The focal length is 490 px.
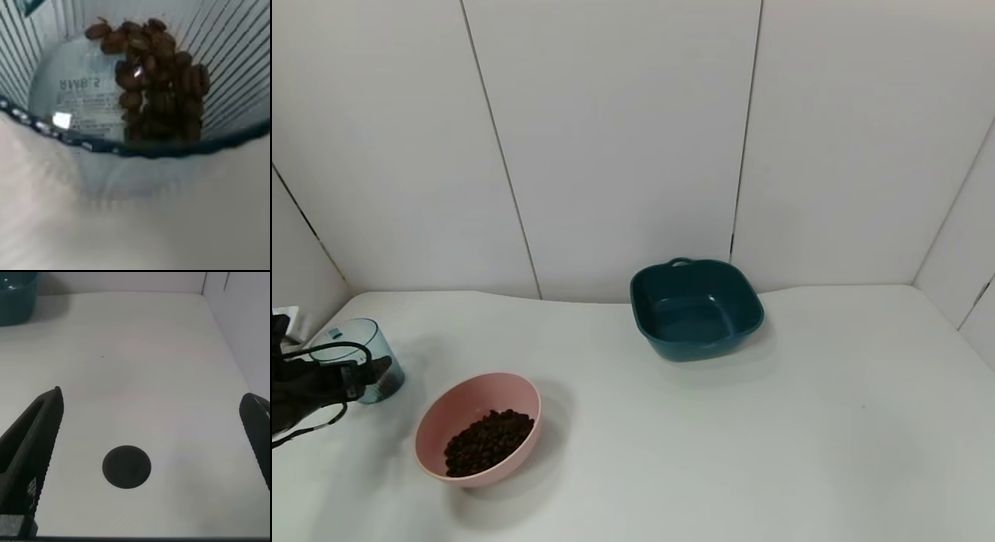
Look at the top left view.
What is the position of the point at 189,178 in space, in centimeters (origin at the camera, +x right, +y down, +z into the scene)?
(1.9, 1.6, 18.9)

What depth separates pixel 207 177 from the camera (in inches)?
7.47

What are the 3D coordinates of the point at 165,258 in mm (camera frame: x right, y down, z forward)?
(10, 43, 181)

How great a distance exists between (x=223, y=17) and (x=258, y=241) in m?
0.09

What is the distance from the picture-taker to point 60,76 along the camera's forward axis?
0.18 metres

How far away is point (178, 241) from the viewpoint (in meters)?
0.18

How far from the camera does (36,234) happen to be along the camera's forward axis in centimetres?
17.7

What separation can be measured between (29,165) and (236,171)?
0.255 feet

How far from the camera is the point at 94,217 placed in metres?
0.18

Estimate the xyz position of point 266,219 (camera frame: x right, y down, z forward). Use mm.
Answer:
(47, 30, 189)

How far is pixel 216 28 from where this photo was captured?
5.94 inches

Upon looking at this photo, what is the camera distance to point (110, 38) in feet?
0.59

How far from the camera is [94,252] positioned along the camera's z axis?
17.8cm

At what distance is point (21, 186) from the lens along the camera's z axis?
7.12 inches
